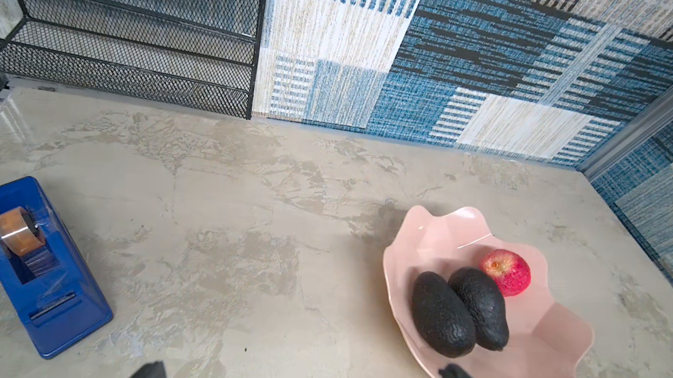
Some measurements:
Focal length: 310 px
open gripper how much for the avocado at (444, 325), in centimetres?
5.9 centimetres.
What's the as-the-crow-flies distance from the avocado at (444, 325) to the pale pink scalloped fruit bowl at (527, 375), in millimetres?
126 millimetres.
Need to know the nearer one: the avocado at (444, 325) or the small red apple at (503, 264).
The avocado.
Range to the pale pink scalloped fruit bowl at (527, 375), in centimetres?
35.5 centimetres.
